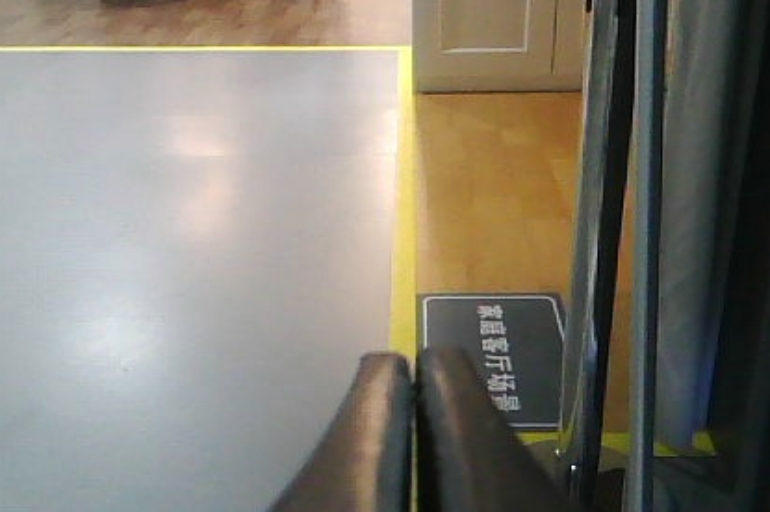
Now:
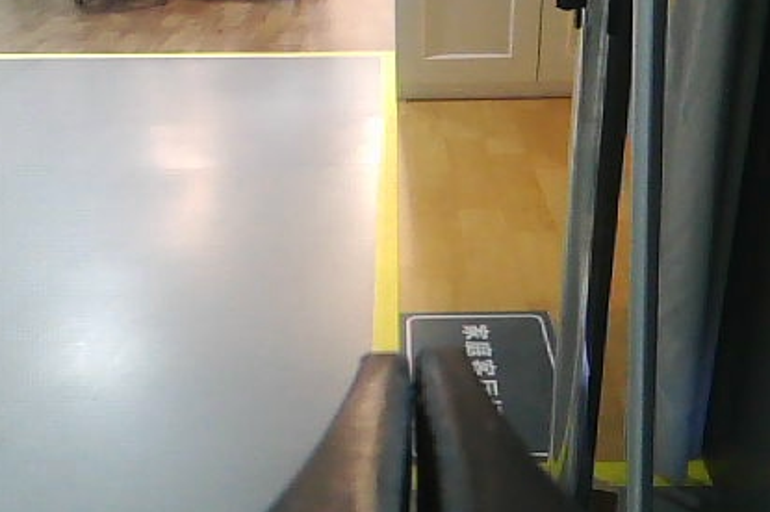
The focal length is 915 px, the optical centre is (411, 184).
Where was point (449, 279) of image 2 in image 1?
[464, 263]
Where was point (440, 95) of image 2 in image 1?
[456, 88]
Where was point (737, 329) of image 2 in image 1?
[740, 304]
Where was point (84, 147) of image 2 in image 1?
[110, 136]
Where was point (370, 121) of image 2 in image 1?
[387, 113]
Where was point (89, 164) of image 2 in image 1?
[115, 152]
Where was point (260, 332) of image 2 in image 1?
[282, 311]
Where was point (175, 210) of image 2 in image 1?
[198, 196]
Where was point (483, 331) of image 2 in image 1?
[497, 311]
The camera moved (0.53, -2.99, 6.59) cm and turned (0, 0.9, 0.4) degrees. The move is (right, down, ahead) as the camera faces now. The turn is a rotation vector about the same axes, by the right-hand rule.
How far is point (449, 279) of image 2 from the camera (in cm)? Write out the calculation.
Same point in image 1: (464, 263)
Lens distortion: small
Without the rotation = (464, 263) rotated by (0, -0.9, -0.4) degrees = (450, 263)
Parallax in y = 263 - 279 = -16 px
Pixels from centre = 263 - 184 = 79 px
Depth = (focal length * move down - pixels from centre * move ahead) / parallax = (915 * (-2.99) - 79 * 6.59) / (-16) = (-2735.85 - 520.61) / (-16) = -3256.46 / (-16) = 203.5 cm
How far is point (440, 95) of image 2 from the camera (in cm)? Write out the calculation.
Same point in image 1: (456, 88)
Lens distortion: small
Without the rotation = (456, 88) rotated by (0, -0.9, -0.4) degrees = (441, 88)
Parallax in y = 88 - 95 = -7 px, too small to triangulate
Estimated depth ≈ 320.7 cm
